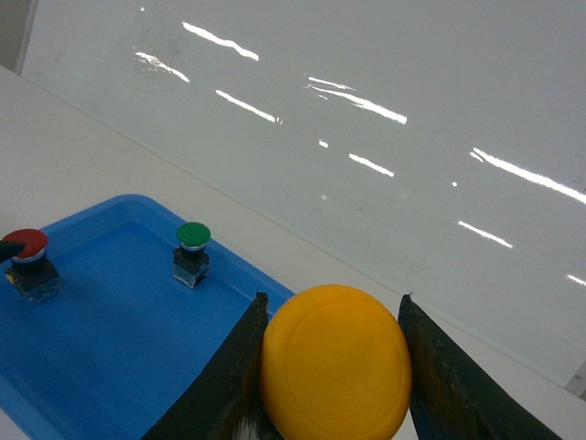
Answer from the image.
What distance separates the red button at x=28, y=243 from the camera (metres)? 0.352 m
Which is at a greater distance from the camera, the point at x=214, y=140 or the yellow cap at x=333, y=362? the point at x=214, y=140
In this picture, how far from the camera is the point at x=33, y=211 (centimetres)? 48.8 cm
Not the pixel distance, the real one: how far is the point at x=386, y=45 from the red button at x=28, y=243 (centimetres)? 49.7 cm
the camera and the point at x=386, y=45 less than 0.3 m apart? nope
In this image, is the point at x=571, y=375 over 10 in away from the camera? yep
